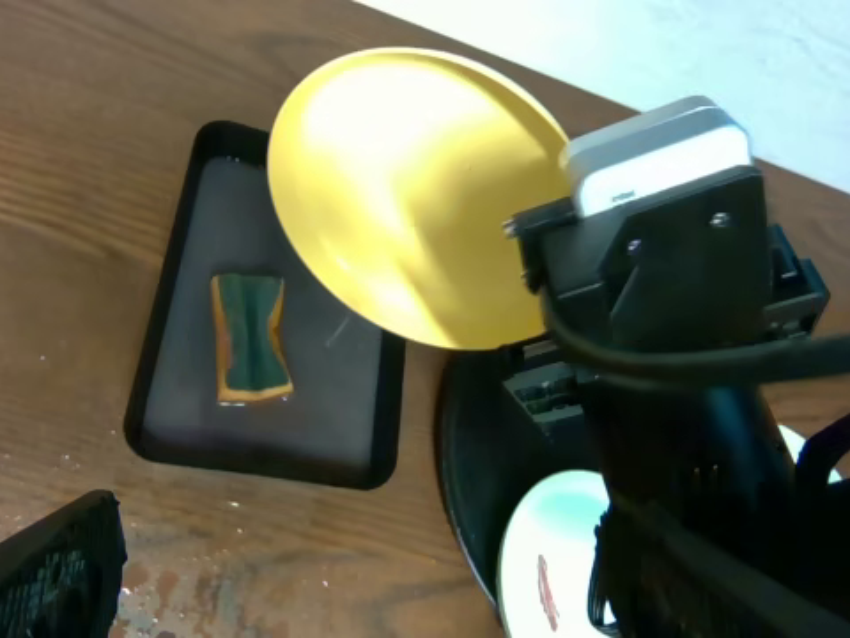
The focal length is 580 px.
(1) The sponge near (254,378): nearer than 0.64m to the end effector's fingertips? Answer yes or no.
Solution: Yes.
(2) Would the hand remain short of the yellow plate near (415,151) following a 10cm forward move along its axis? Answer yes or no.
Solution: Yes.
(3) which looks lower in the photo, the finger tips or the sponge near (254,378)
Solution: The finger tips.
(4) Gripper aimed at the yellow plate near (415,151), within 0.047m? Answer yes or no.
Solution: Yes.
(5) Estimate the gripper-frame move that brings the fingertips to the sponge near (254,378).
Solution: 0.080m to the left / 0.150m down / 0.287m forward.
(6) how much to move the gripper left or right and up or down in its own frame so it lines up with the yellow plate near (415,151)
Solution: 0.026m to the right / 0.022m up.
